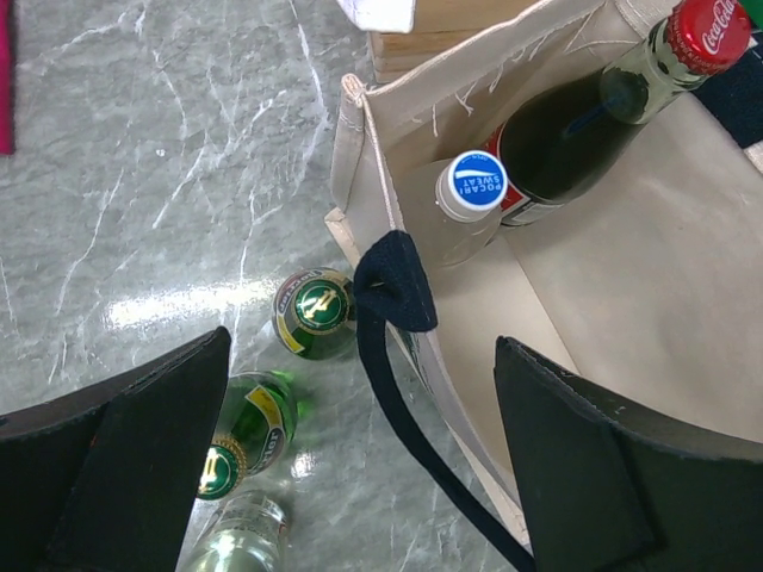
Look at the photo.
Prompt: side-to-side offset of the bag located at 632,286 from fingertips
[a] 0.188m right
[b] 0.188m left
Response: a

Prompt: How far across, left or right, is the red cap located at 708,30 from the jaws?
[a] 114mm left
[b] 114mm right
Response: b

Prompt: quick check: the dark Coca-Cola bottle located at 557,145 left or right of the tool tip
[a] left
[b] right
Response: b

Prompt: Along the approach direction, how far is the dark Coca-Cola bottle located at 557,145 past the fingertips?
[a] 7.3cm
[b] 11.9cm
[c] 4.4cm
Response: b

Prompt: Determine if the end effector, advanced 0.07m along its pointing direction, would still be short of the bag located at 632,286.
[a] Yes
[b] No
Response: a

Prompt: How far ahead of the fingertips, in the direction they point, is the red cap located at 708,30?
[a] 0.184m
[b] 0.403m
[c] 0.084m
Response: c

